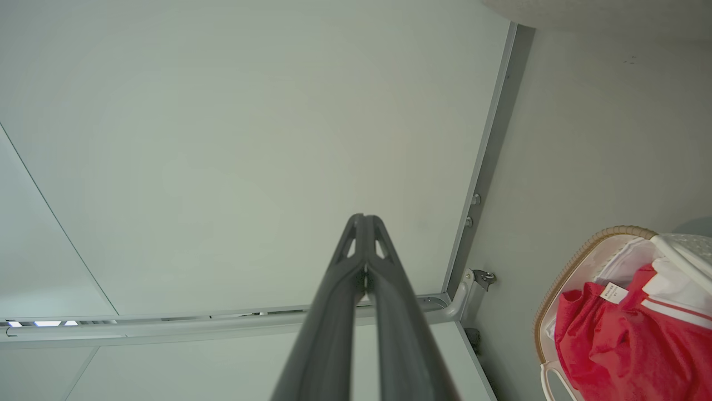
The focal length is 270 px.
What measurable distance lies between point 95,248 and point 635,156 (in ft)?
4.25

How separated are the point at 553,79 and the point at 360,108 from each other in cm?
43.2

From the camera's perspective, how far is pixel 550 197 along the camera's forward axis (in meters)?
0.60

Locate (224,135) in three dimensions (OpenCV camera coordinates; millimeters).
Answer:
(-323, -157, 670)

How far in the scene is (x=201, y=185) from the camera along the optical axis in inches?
28.46

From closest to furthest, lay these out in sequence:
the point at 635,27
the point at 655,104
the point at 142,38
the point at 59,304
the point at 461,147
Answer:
1. the point at 635,27
2. the point at 655,104
3. the point at 142,38
4. the point at 461,147
5. the point at 59,304

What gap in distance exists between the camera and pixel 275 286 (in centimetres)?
93.4

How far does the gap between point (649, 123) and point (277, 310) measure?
1.08m

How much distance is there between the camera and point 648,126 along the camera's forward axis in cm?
40.3

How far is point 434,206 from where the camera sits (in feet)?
2.72

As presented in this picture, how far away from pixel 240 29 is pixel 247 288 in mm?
767

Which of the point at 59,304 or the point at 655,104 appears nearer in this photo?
the point at 655,104

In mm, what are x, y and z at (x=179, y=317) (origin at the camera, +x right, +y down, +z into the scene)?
(-634, 430, 967)

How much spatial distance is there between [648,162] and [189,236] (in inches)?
41.04

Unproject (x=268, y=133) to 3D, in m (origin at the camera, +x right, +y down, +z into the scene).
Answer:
(-0.216, -0.163, 0.680)

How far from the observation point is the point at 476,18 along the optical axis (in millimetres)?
587

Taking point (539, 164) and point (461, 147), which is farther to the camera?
point (461, 147)

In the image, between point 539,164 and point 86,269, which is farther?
point 86,269

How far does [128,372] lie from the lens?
2.367 feet

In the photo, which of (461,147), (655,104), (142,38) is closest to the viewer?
(655,104)

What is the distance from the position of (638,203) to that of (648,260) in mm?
126

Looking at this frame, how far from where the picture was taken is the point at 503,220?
30.41 inches

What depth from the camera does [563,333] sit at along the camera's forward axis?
41.4 centimetres
